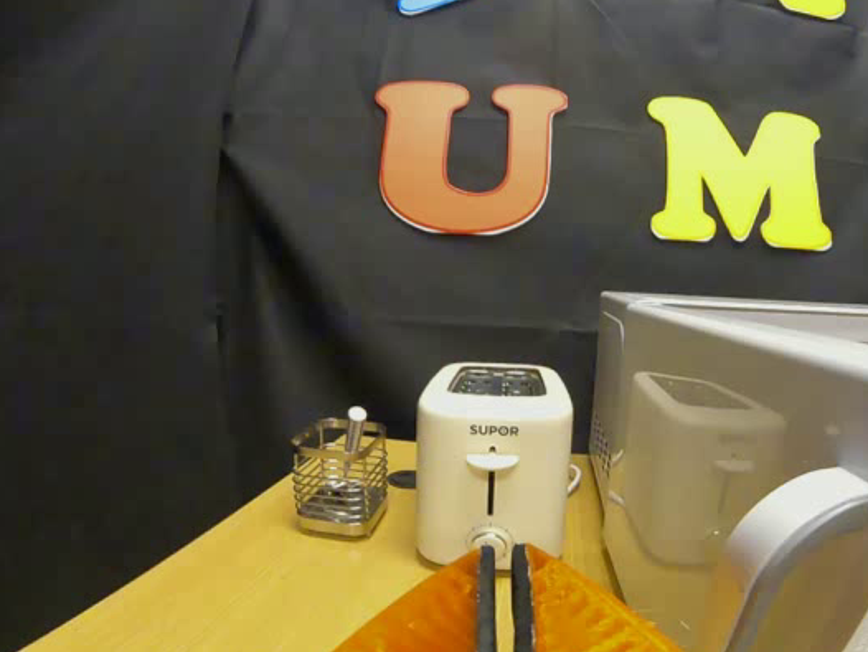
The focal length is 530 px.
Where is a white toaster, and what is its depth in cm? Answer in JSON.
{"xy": [494, 408], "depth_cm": 37.5}
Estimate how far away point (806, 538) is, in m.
0.103
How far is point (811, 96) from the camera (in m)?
0.794
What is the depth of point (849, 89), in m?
0.787
